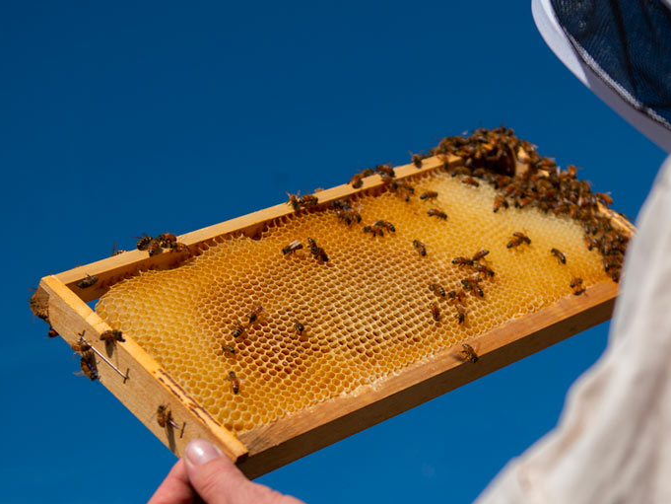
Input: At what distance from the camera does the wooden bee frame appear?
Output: 81.1 centimetres
